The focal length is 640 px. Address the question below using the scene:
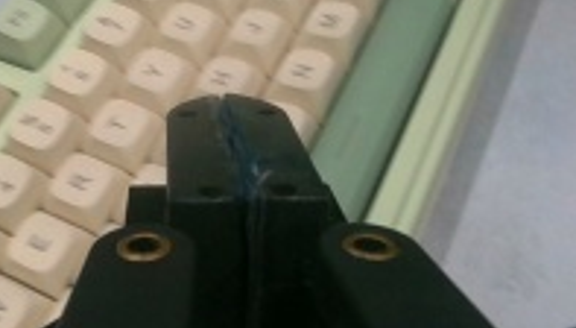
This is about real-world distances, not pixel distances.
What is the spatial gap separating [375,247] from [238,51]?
0.353 ft

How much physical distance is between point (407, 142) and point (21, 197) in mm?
97

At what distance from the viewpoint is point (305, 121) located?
0.531 ft

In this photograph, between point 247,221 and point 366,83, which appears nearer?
point 247,221

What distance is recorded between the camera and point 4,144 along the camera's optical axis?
15.9 cm

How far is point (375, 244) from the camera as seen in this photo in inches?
3.21

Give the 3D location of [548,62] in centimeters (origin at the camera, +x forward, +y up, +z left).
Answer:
(20.4, 3.0, -7.6)

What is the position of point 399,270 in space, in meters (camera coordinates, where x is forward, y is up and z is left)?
(0.075, -0.012, -0.012)

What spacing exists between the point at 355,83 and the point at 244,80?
29 mm

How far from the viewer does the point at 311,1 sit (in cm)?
19.0

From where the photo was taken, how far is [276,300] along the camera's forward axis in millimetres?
84

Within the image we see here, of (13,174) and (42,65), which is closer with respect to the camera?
(13,174)

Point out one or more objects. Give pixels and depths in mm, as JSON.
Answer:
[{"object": "keyboard", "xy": [51, 136], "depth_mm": 159}, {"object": "green spacebar", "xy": [387, 80], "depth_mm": 169}]

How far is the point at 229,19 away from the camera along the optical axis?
0.614 feet

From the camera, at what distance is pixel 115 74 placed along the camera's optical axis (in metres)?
0.173

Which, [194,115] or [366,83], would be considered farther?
[366,83]

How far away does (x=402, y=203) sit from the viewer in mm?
157

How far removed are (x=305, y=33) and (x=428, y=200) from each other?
5.6cm
